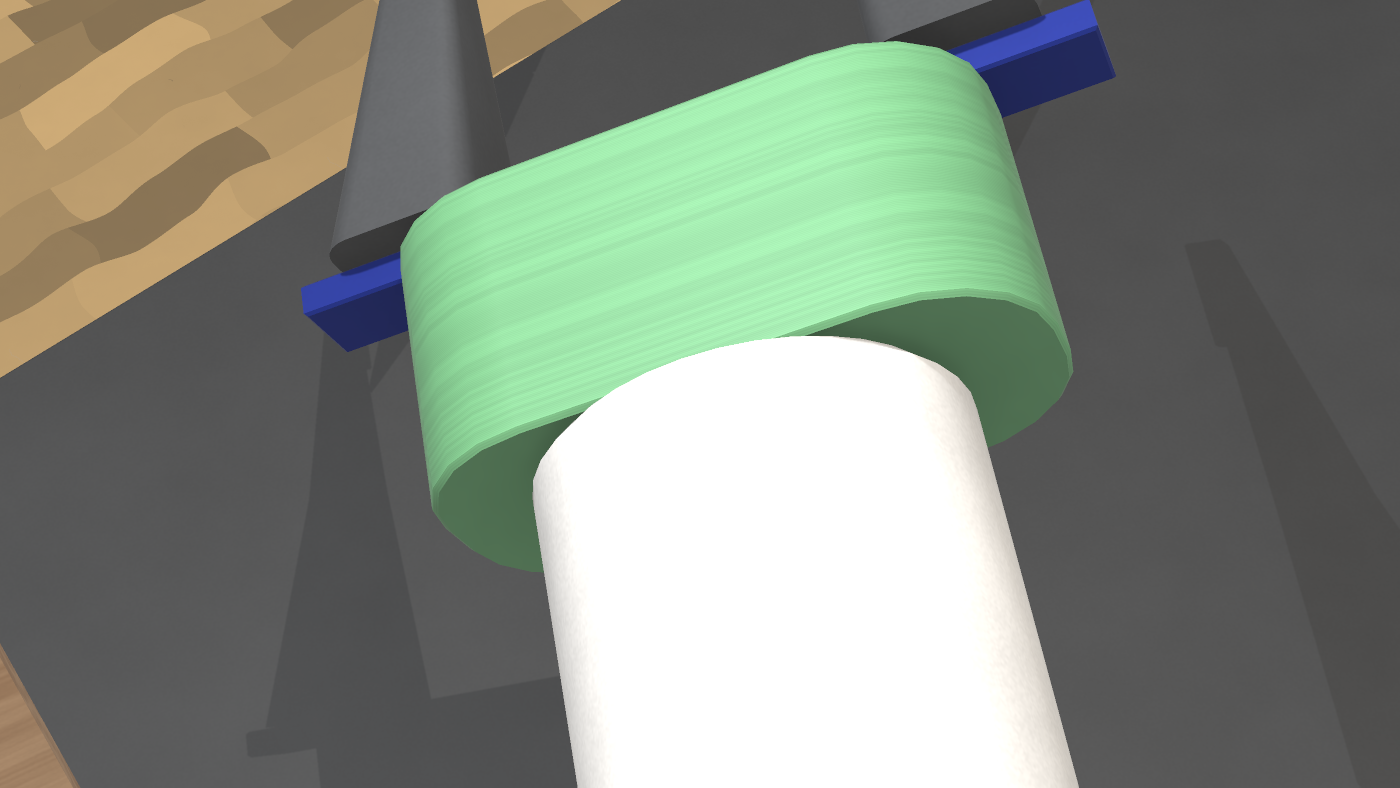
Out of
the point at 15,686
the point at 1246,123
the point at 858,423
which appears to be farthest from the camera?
the point at 1246,123

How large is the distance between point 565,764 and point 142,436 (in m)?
0.150

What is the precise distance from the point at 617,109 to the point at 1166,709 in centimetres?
23.9

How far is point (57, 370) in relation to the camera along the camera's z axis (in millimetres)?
618

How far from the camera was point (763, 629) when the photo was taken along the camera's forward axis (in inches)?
11.54

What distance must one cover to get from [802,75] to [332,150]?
1.438 meters

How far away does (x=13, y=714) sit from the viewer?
0.441 metres

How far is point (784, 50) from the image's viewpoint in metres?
0.679

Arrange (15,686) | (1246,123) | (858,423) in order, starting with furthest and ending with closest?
(1246,123) → (15,686) → (858,423)

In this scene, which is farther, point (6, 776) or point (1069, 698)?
point (1069, 698)

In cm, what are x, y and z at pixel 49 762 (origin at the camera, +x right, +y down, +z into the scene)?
(-13.0, 7.4, 45.9)

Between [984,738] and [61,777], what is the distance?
24.3 cm

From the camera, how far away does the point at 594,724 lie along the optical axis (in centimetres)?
30.6

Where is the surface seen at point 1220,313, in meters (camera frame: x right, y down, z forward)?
(0.140, -0.022, 0.619)

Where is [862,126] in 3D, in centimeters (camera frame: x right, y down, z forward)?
(2.3, -3.8, 32.9)

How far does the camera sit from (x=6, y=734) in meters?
0.444

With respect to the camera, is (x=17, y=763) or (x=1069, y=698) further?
(x=1069, y=698)

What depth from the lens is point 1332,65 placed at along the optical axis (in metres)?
0.670

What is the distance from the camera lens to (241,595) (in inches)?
22.66

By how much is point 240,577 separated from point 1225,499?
250 mm

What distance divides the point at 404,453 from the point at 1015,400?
0.283 metres

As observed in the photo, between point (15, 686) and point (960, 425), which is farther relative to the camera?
point (15, 686)

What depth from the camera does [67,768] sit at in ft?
1.581
